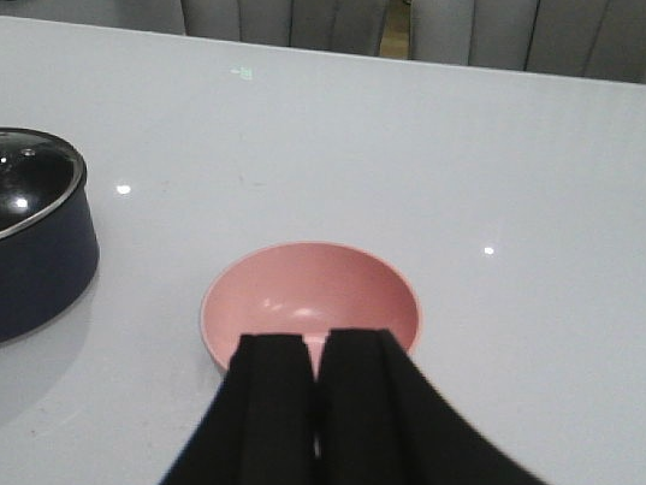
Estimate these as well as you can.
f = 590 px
Need to know if the point at <408, 403> is further from the camera than the point at <474, 240>.
No
Okay, the point at <371, 31> versus the point at <136, 419>: which one's closer to the camera?
The point at <136, 419>
ok so the point at <101, 461> and the point at <331, 39>, which one is further away from the camera in this shot
The point at <331, 39>
Tell me the distance from the viewpoint to the point at <169, 255>.
491 mm
